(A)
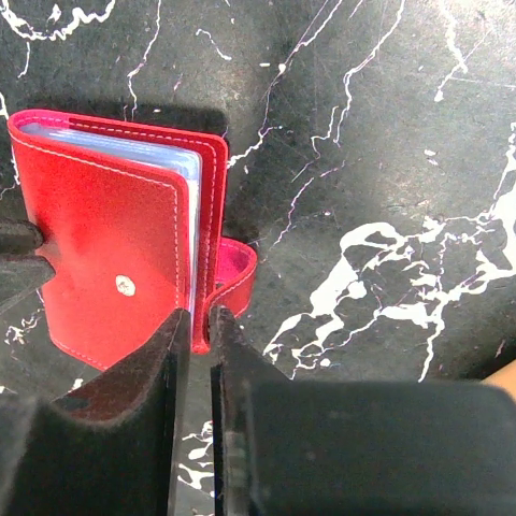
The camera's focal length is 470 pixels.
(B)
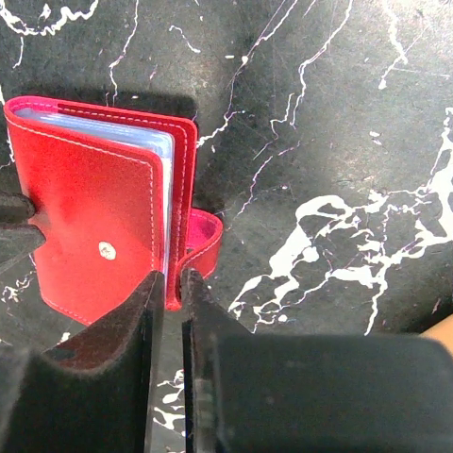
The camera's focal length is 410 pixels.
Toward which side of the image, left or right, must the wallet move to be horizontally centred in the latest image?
Right.
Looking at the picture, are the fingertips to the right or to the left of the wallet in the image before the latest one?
Right.
